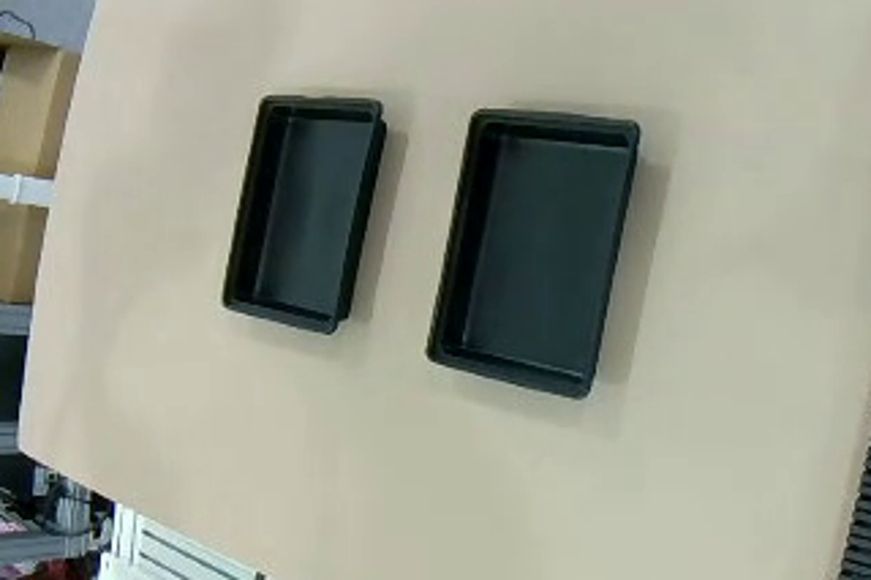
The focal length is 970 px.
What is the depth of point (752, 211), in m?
0.621
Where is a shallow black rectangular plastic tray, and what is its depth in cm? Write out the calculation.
Location: (543, 191)
Endpoints: (508, 380), (557, 115)
Span in the image = √((557 - 508)² + (380 - 115)²) = 269 px
Real span ≈ 18.9 cm
Depth = focal length · real span / span in the image = 970 · 18.9 / 269 = 68.2 cm
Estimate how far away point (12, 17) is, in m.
2.641
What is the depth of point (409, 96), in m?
0.758
